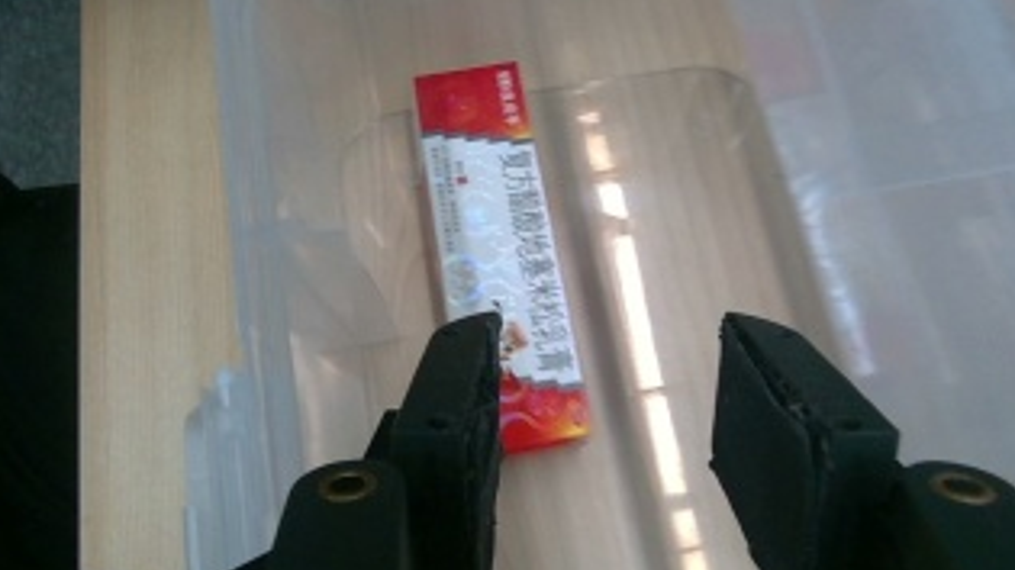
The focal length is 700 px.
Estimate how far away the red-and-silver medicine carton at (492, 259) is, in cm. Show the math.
True size ≈ 4.0 cm
Edge pixels: (440, 270), (556, 247)
Apparent size = √((556 - 440)² + (270 - 247)²) = 118 px
Depth = focal length · true size / apparent size = 700 · 4.0 / 118 = 23.7 cm
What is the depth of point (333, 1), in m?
0.288
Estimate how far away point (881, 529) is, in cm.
8.0
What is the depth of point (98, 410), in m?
0.241
